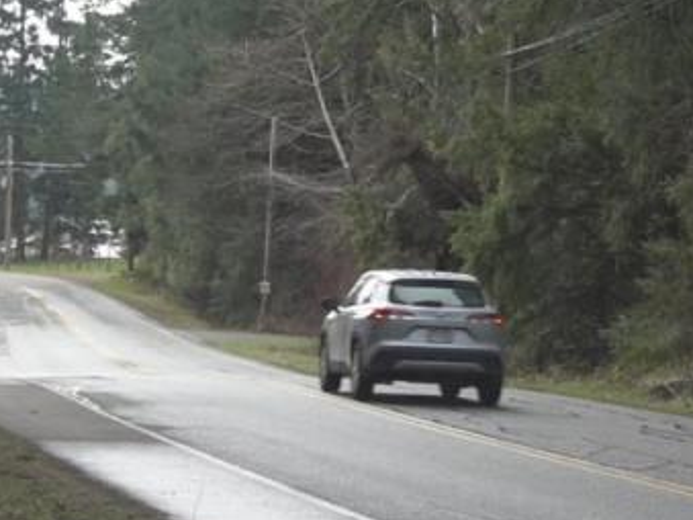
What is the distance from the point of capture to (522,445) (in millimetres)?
18214

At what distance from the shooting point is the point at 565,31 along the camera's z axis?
1439 inches

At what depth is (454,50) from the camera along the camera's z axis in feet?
138

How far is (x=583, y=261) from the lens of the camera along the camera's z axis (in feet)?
126

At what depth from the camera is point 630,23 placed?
31749 mm

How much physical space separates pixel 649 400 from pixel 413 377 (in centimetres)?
626

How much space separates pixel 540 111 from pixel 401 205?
9413mm

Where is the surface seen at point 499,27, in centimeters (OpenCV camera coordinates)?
(351, -531, 4019)

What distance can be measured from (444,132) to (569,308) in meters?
6.96

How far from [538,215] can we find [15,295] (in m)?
43.5

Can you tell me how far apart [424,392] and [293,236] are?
39.8 meters

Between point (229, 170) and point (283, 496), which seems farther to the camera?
point (229, 170)

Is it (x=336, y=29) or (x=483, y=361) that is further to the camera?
(x=336, y=29)

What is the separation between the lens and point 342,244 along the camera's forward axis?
56.2 m

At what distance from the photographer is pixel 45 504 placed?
12.7 metres

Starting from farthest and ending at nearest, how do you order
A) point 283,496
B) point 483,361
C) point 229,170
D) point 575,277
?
1. point 229,170
2. point 575,277
3. point 483,361
4. point 283,496

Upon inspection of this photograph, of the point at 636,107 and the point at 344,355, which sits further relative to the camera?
the point at 636,107

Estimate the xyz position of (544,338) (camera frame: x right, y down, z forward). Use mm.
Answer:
(4355, 1730, 38535)

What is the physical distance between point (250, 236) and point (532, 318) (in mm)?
30571

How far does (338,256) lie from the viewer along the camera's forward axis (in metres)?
61.0

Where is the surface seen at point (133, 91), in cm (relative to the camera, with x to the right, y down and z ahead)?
(-929, -737, 7640)

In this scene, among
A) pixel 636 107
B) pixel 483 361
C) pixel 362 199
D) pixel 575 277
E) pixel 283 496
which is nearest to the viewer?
pixel 283 496

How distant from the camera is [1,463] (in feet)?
50.1
